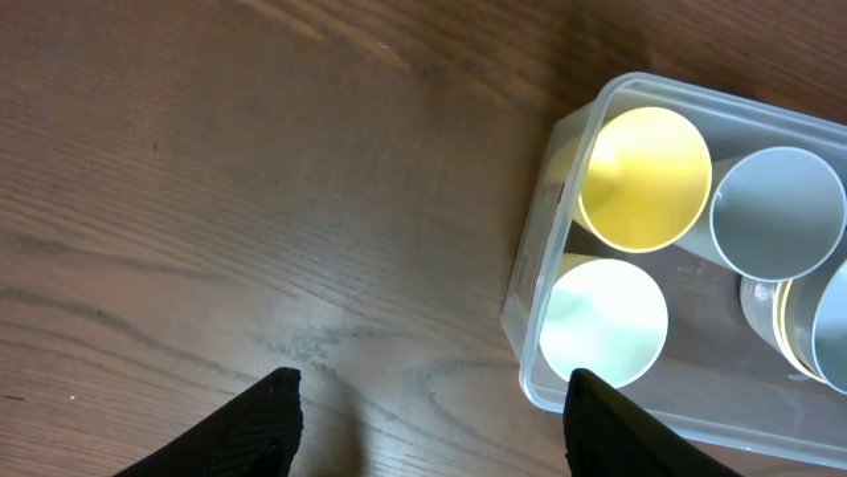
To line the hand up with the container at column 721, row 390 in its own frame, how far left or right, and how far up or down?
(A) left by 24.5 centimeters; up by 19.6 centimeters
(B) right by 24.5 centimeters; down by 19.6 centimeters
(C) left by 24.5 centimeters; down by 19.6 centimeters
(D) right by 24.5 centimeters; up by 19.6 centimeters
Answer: B
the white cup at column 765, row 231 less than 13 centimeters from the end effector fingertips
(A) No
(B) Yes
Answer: A
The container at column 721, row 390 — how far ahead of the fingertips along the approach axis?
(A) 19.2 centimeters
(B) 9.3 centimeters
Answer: A
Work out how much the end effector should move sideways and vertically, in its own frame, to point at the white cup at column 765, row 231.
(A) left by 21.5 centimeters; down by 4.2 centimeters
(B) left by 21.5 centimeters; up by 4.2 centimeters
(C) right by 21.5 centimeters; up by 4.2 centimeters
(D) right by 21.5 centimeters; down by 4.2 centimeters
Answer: D
